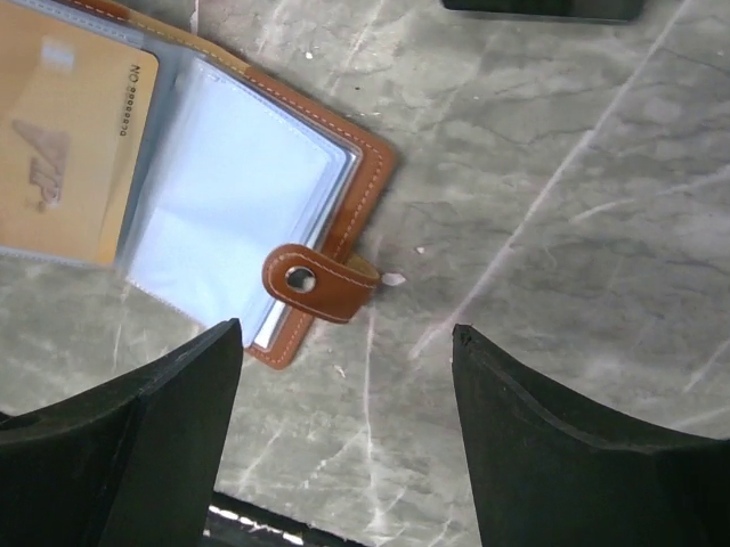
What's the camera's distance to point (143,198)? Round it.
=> 19 cm.
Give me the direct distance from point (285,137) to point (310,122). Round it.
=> 1 cm.
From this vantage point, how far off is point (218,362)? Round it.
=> 13 cm.
